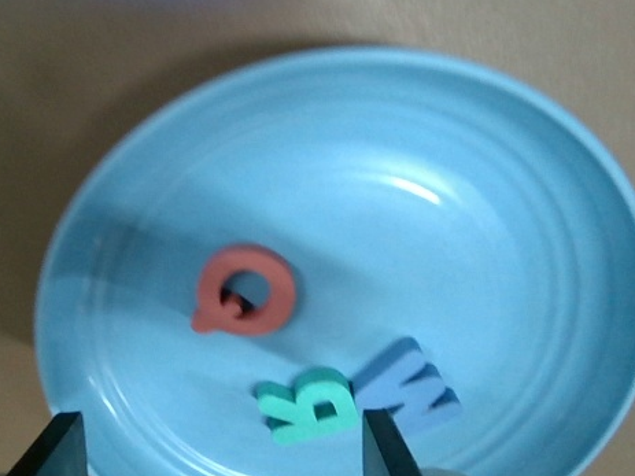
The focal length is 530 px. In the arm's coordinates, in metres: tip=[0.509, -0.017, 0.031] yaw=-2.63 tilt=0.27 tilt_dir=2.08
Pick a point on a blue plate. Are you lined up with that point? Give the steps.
Blue plate: pixel (440, 207)
Spot straight below the gripper: (228, 370)
Gap right in the image ≈ 0.068 m
Gap up in the image ≈ 0.060 m
Image right, in the arm's axes = (cos(yaw), sin(yaw)) = (cos(-2.63), sin(-2.63)) = (-0.872, -0.490)
Image up, in the arm's axes = (-sin(yaw), cos(yaw)) = (0.490, -0.872)
Move = gap right × image right + gap up × image up = 0.068 × (-0.872, -0.490) + 0.060 × (0.490, -0.872) = (-0.030, -0.086) m
Target = tip + move = (0.509, -0.017) + (-0.030, -0.086) = (0.479, -0.103) m
Length of the move = √((-0.030)² + (-0.086)²) = 0.091 m
Lined up (within 0.02 m)? 0.091 ≥ 0.02, so no
